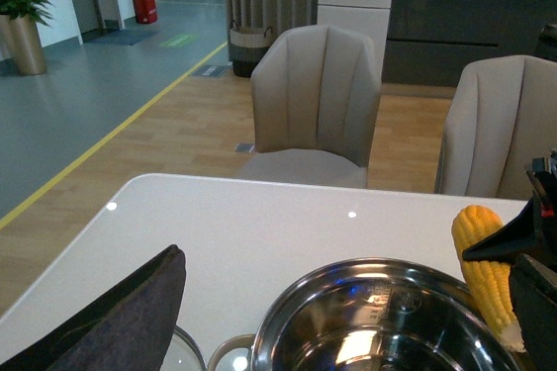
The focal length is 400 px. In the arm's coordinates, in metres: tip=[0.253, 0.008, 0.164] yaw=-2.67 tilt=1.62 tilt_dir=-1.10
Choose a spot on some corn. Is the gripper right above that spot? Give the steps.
Corn: at (476, 223)
Going straight down, the gripper lands: below the picture
Offset right in the picture ≈ 0.146 m
Offset up in the picture ≈ 0.218 m
Picture right, in the arm's axes = (cos(yaw), sin(yaw)) = (cos(-2.67), sin(-2.67)) = (-0.891, -0.454)
Picture up, in the arm's axes = (-sin(yaw), cos(yaw)) = (0.454, -0.891)
Move = offset right * picture right + offset up * picture up = 0.146 * (-0.891, -0.454) + 0.218 * (0.454, -0.891) = (-0.031, -0.261) m
Target = tip + move = (0.253, 0.008) + (-0.031, -0.261) = (0.222, -0.253) m
Length of the move = sqrt((-0.031)^2 + (-0.261)^2) = 0.263 m
Lined up (within 0.02 m)? 0.263 >= 0.02, so no
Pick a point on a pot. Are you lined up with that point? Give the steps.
Pot: at (375, 334)
Going straight down, the gripper lands: below the picture
Offset right in the picture ≈ 0.071 m
Offset up in the picture ≈ 0.222 m
Picture right, in the arm's axes = (cos(yaw), sin(yaw)) = (cos(-2.67), sin(-2.67)) = (-0.891, -0.454)
Picture up, in the arm's axes = (-sin(yaw), cos(yaw)) = (0.454, -0.891)
Move = offset right * picture right + offset up * picture up = 0.071 * (-0.891, -0.454) + 0.222 * (0.454, -0.891) = (0.038, -0.230) m
Target = tip + move = (0.253, 0.008) + (0.038, -0.230) = (0.291, -0.222) m
Length of the move = sqrt(0.038^2 + (-0.230)^2) = 0.233 m
Lined up (within 0.02 m)? 0.233 >= 0.02, so no
